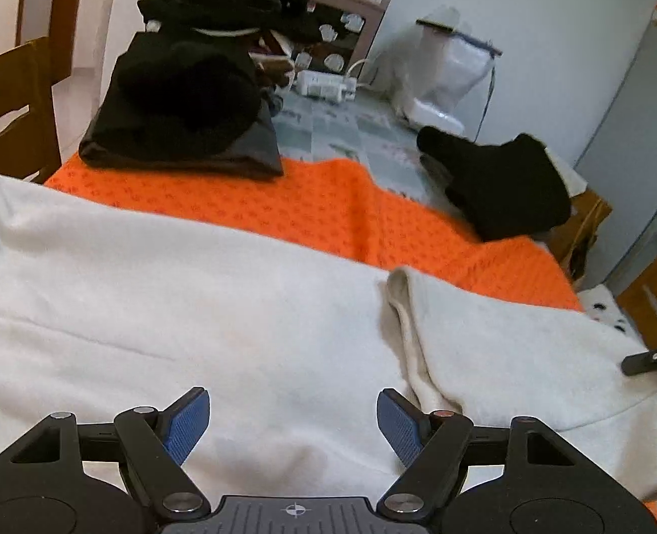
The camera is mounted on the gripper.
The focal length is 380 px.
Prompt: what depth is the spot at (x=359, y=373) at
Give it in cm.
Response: about 25.0 cm

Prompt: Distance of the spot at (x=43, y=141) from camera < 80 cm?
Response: yes

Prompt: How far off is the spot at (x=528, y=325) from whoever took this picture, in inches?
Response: about 12.9 in

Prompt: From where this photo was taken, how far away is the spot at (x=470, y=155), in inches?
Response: about 24.0 in

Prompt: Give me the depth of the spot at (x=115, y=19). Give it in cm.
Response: about 91.0 cm

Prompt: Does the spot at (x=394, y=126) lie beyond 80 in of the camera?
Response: no

